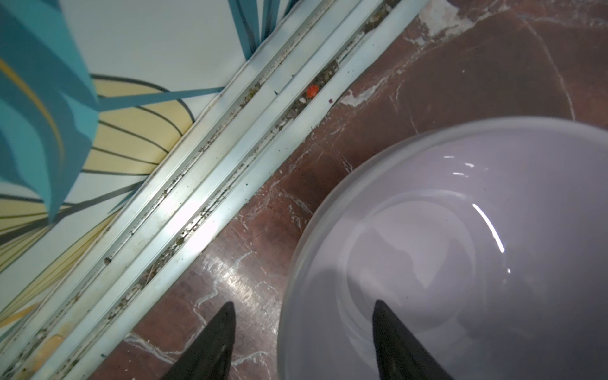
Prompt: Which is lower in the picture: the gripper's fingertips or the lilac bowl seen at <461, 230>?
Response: the gripper's fingertips

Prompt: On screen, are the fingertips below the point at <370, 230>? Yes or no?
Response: yes

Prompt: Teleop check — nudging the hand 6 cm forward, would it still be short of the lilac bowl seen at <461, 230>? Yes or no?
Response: no

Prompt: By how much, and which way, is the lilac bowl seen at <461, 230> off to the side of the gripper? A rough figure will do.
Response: right: 9 cm

